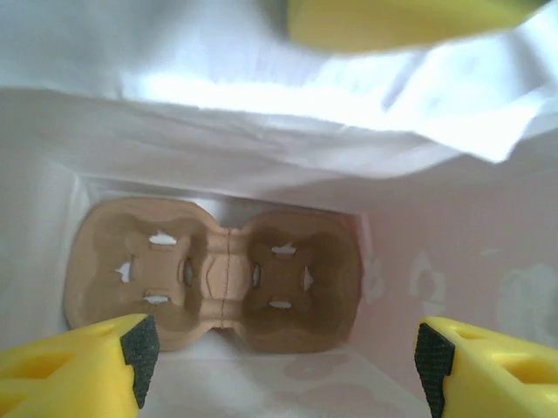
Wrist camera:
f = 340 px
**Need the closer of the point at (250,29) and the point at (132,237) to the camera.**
The point at (250,29).

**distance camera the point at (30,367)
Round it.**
7 cm.

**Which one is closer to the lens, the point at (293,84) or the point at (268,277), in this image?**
The point at (293,84).

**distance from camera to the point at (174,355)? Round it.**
25 cm.

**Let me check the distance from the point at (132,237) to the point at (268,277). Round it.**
11 cm.

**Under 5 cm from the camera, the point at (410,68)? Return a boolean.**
False

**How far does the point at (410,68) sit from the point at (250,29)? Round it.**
4 cm.

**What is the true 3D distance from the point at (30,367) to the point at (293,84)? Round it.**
8 cm.

